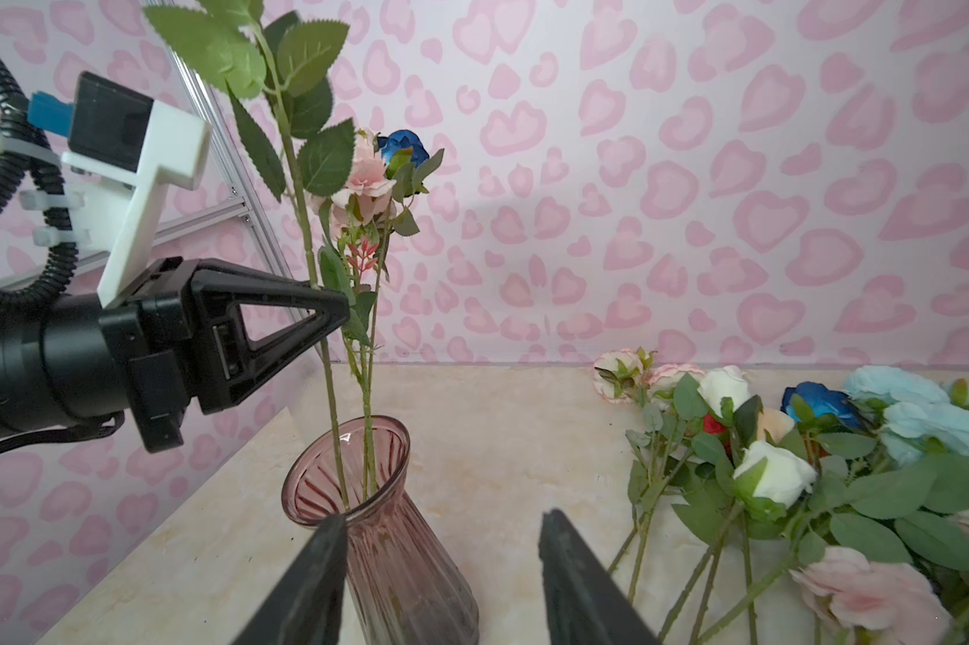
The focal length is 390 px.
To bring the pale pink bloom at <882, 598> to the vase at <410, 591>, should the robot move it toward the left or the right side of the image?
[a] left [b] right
a
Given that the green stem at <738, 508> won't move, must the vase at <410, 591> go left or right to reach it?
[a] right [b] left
a
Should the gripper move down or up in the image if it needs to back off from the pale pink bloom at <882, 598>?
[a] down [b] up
b
